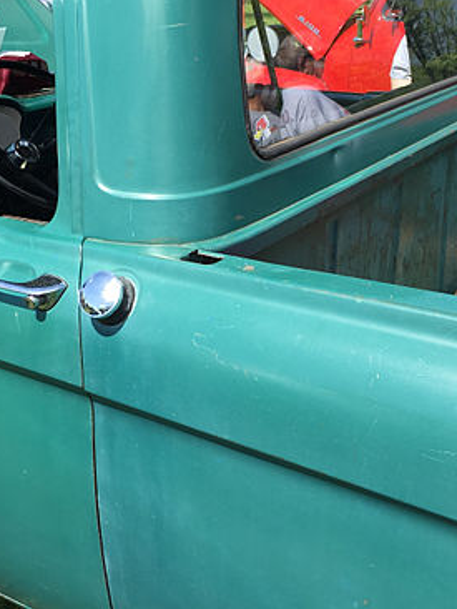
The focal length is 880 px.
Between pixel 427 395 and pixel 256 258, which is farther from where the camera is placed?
pixel 256 258

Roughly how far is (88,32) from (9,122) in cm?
120

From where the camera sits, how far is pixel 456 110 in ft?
9.17

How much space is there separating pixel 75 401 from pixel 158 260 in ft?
0.99

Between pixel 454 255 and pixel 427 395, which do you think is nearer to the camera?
pixel 427 395

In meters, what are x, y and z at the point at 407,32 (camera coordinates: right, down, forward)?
(0.55, -0.84, 2.71)

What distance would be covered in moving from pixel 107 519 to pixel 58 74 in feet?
2.69

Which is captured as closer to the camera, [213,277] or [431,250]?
[213,277]

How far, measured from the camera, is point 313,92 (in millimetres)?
2183

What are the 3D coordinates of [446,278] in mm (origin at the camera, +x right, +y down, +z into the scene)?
(693, -83, 2818)

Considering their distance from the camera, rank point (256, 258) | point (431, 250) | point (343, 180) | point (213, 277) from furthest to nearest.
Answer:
point (431, 250) > point (343, 180) > point (256, 258) > point (213, 277)

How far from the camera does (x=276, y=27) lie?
2.10 metres

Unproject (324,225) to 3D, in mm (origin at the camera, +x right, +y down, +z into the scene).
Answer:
(219, -180, 1999)

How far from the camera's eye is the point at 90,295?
58.3 inches

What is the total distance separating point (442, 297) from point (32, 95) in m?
1.71

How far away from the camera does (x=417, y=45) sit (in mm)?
2737

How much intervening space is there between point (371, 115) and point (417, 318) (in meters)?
1.14

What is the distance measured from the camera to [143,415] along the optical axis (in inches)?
58.2

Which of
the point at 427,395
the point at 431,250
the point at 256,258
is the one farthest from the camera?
the point at 431,250

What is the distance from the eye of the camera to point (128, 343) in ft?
4.78

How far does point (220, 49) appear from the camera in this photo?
5.19 ft

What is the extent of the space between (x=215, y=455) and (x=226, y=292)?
0.26 meters

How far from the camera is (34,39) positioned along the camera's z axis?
3038mm
